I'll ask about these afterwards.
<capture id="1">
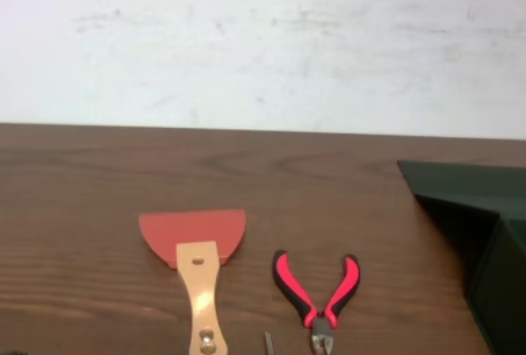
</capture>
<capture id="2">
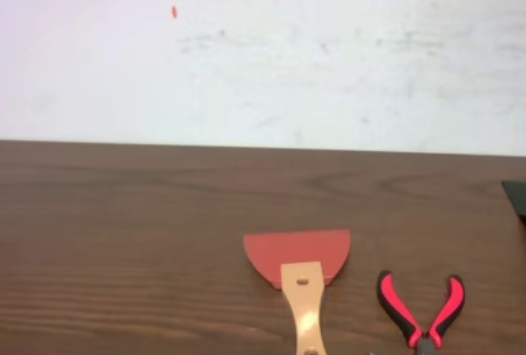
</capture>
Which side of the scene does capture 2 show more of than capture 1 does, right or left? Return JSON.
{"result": "left"}
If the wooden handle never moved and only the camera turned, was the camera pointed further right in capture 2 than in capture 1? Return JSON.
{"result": "no"}
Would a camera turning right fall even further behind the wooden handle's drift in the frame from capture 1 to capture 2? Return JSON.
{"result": "no"}
